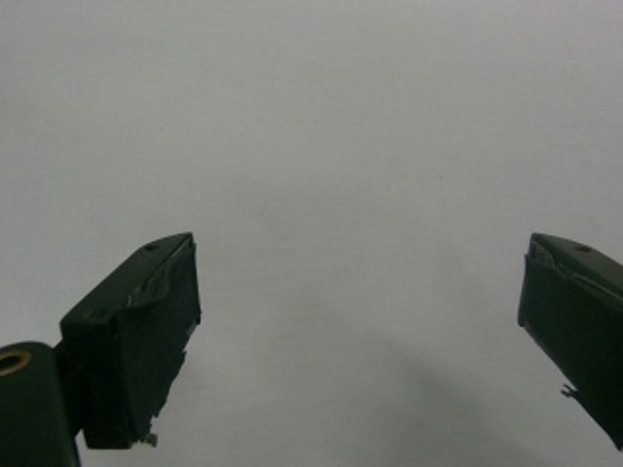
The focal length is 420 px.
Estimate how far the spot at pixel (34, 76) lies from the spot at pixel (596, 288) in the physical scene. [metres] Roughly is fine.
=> 0.22m
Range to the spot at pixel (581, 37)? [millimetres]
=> 251mm
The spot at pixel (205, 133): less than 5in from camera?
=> no
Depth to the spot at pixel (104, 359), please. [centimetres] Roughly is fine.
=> 6cm
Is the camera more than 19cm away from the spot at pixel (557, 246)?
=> no
